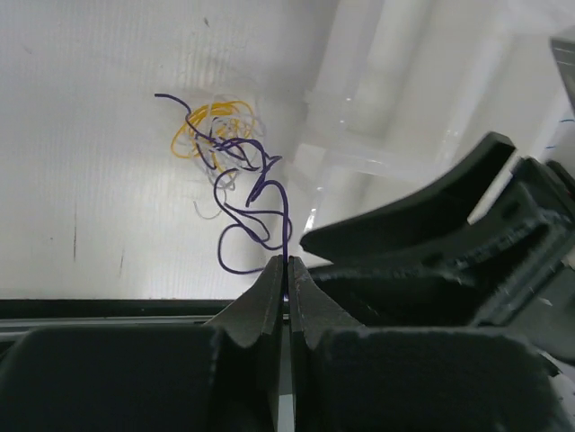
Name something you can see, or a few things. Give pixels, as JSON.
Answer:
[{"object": "thin curly blue-purple wire", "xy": [287, 225]}]

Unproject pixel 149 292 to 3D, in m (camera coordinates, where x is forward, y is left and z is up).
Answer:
(0.370, 0.148, -0.074)

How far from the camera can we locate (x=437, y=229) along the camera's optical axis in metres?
0.191

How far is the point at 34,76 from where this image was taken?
0.849ft

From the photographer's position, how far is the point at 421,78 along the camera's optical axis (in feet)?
1.138

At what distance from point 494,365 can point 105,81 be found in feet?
1.046

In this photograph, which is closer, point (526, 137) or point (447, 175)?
point (447, 175)

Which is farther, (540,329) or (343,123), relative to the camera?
(343,123)

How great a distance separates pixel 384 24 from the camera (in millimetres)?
328

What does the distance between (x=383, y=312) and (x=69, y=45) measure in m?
0.285

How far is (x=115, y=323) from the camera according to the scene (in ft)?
1.216

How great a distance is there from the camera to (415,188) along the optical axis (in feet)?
1.083

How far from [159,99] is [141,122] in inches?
0.99

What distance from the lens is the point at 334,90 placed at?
28.3cm

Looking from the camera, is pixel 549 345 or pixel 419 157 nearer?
pixel 549 345

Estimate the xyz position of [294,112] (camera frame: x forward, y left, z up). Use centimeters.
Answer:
(34.0, -0.4, 10.5)

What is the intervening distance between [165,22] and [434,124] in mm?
246

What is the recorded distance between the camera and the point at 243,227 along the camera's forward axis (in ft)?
1.229
